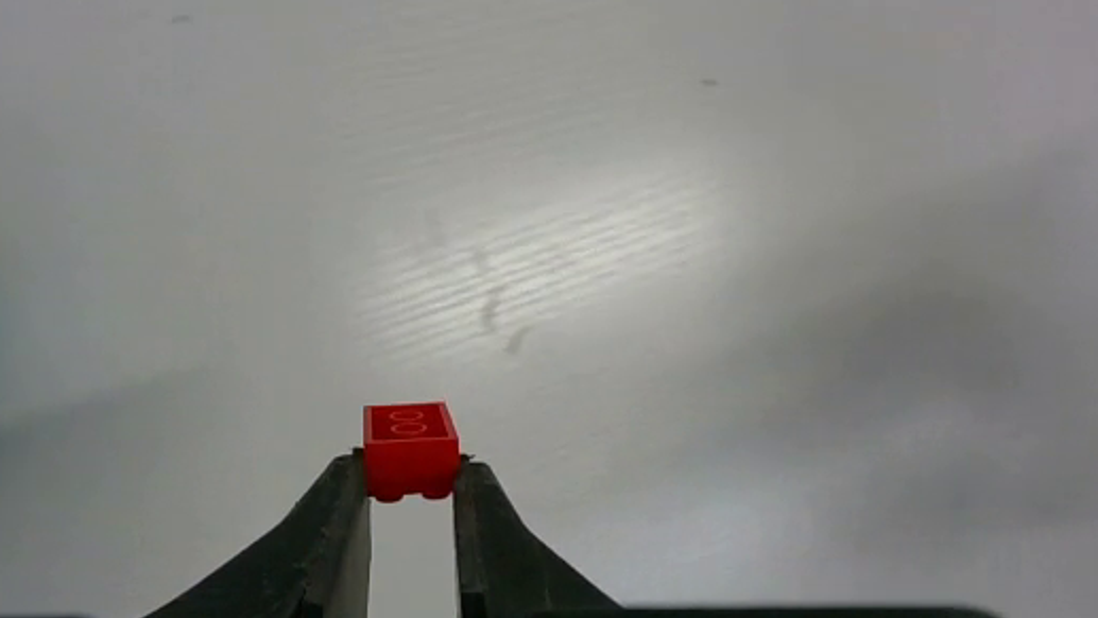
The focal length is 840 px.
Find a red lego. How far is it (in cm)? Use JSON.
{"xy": [413, 455], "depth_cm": 13.5}
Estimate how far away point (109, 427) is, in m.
0.30
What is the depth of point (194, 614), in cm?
7.9
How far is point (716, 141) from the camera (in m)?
0.36
